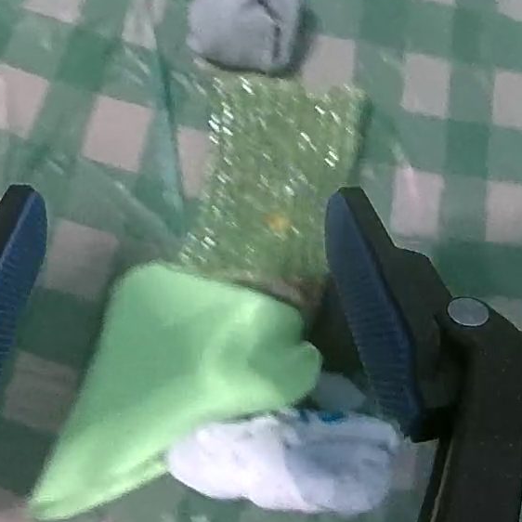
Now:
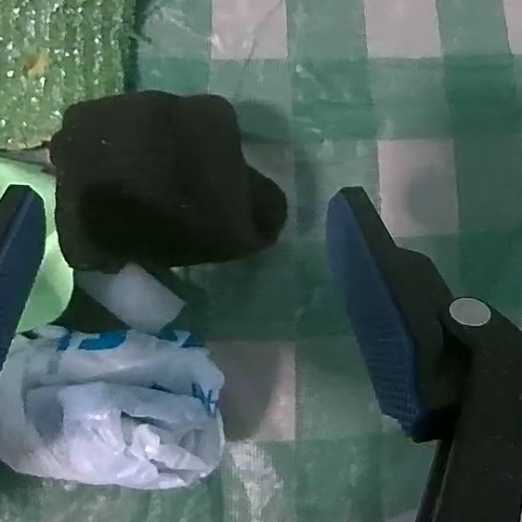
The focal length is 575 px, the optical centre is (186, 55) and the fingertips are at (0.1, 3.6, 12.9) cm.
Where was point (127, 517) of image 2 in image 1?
out of view
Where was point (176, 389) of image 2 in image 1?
[366, 444]
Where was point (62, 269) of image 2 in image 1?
[306, 371]
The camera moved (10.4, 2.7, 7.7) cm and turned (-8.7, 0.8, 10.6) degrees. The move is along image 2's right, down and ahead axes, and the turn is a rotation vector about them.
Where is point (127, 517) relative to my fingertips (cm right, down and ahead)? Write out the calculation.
Same point in image 1: out of view, so can't triangulate
Estimated depth ~ 14.0 cm
Right of the camera ~ -1.9 cm
Down from the camera ~ 14.9 cm
From the fingertips = (right, down, depth) - fingertips = (-1.9, 14.9, 14.0) - (0.1, 3.6, 12.9) = (-2.0, 11.3, 1.1) cm
Would closing now pinch that exact spot? no
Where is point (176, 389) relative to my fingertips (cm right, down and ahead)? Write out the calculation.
Same point in image 1: (366, 444)
Lens distortion: too large to triangulate
Estimated depth ~ 13.2 cm
Right of the camera ~ -0.3 cm
Down from the camera ~ 8.7 cm
From the fingertips = (right, down, depth) - fingertips = (-0.3, 8.7, 13.2) - (0.1, 3.6, 12.9) = (-0.4, 5.1, 0.3) cm
Would closing now pinch that exact spot? no
